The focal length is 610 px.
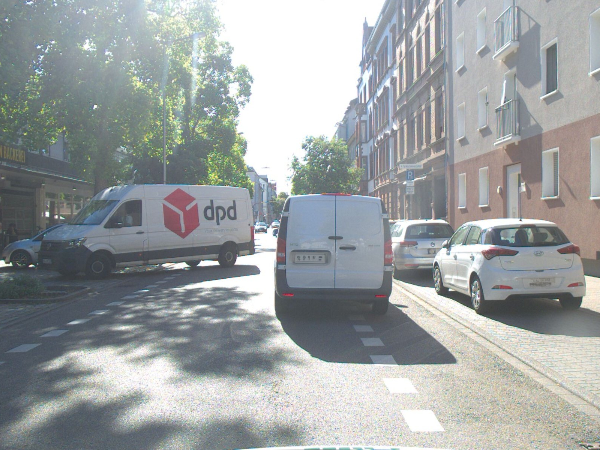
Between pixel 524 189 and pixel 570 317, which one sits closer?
pixel 570 317

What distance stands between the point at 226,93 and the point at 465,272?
42.5 meters

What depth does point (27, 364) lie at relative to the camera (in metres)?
6.91

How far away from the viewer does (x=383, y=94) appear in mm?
46830

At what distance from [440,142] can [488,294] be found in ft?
67.9

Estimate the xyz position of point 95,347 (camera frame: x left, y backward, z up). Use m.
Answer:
(2.56, -7.69, -1.46)

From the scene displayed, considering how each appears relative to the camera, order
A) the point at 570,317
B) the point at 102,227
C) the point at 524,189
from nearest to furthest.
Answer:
the point at 570,317
the point at 102,227
the point at 524,189

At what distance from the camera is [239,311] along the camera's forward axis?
33.3 ft

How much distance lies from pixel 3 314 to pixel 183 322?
12.1 ft

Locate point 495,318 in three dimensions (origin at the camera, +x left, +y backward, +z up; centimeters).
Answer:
(-303, -929, -138)

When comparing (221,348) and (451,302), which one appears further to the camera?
(451,302)

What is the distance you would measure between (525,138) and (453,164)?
27.2ft

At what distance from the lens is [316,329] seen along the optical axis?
8561 mm

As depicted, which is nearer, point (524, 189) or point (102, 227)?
point (102, 227)

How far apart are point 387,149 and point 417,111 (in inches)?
437

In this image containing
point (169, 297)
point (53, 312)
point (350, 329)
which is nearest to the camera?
point (350, 329)

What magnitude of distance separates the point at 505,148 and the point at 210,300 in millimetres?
12855

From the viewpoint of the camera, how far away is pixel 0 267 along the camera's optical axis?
20.7m

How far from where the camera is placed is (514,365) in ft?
21.5

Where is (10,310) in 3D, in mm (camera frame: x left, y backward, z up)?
(5258, -11207, -1478)

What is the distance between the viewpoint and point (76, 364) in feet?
22.3

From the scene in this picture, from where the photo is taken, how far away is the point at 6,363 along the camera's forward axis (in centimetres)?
694

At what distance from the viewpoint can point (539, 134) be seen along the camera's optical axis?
17.5 metres
